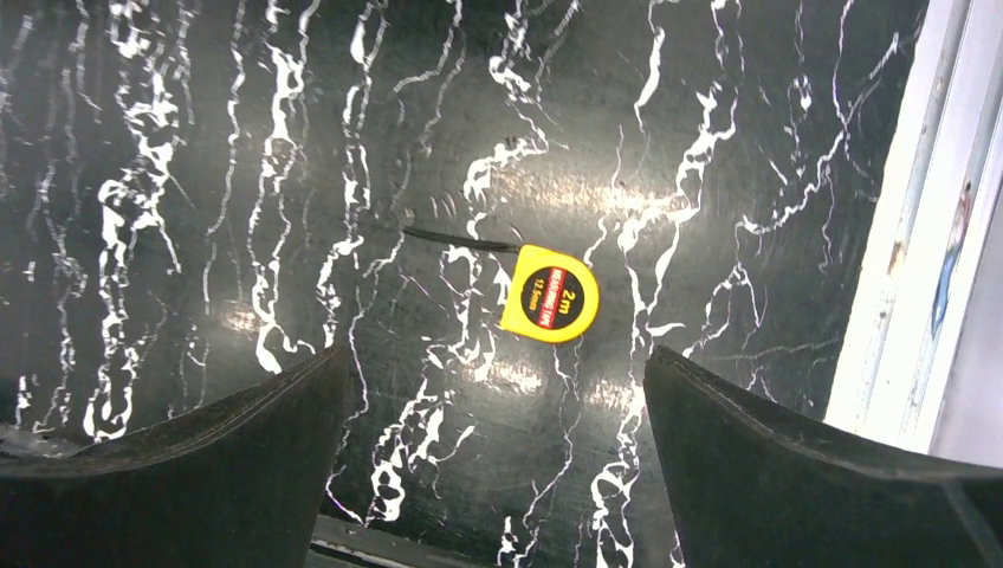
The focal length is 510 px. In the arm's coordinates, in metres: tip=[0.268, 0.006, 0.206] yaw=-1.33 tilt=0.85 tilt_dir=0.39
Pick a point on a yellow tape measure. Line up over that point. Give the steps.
Yellow tape measure: pixel (550, 292)
Where the gripper would land: (544, 309)
Gap right in the image: about 0.005 m
Gap up in the image: about 0.010 m
Image right, in the arm's axes = (cos(yaw), sin(yaw)) = (cos(-1.33), sin(-1.33)) = (0.238, -0.971)
Image up, in the arm's axes = (-sin(yaw), cos(yaw)) = (0.971, 0.238)
Move = gap right * image right + gap up * image up = 0.005 * (0.238, -0.971) + 0.010 * (0.971, 0.238) = (0.011, -0.002) m
Target = tip + move = (0.268, 0.006) + (0.011, -0.002) = (0.279, 0.004) m
Length of the move = sqrt(0.011^2 + (-0.002)^2) = 0.011 m
Lined up before the move (within 0.02 m)? 0.011 < 0.02, so yes
